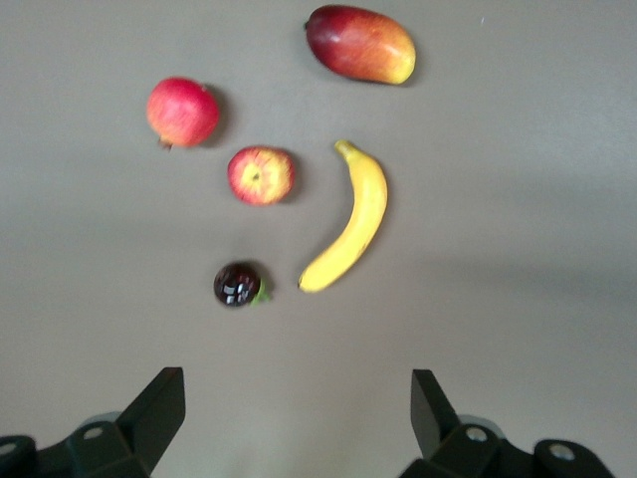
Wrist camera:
Projected onto the approach axis, the distance from the fingertips to the banana comes to 29.5 centimetres.
The alignment correction needed for the banana in the end effector's frame is 4.3 centimetres to the right and 5.7 centimetres up.
In the gripper's forward direction, the gap from the tips to the small dark round fruit measures 31.9 centimetres.
The side of the gripper that the small dark round fruit is on is the left.
